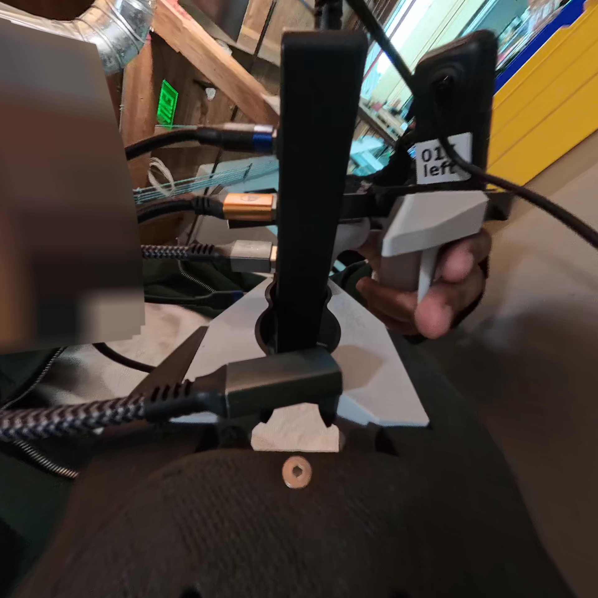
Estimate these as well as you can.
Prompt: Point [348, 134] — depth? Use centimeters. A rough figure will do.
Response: around 7 centimeters

